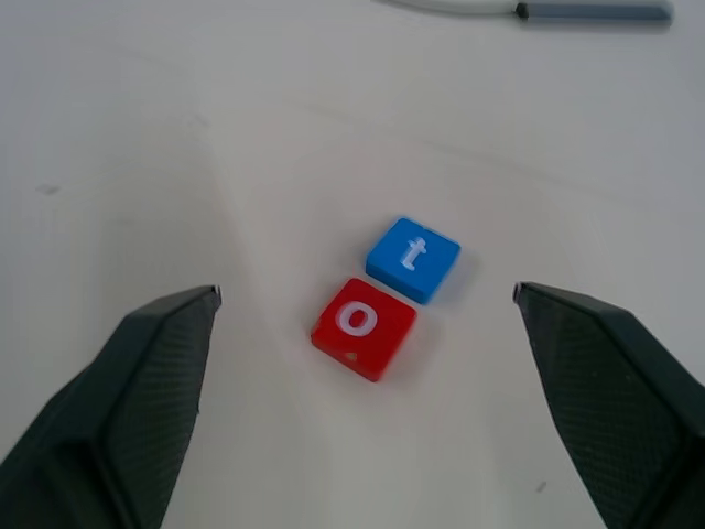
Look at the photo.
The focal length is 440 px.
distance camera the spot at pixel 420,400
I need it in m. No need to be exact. Seen from the camera, the spot at pixel 420,400 lies at a depth of 0.16 meters.
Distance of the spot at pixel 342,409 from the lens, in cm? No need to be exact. In camera coordinates, the spot at pixel 342,409 has a depth of 16 centimeters.
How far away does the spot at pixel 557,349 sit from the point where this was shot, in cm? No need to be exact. From the lens, the spot at pixel 557,349 is about 9 centimeters away.
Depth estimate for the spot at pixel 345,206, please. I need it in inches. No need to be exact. The spot at pixel 345,206 appears at a camera distance of 9 inches.
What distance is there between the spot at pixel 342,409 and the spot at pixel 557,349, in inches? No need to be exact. The distance of the spot at pixel 342,409 from the spot at pixel 557,349 is about 4 inches.
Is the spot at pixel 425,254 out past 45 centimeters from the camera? Nope
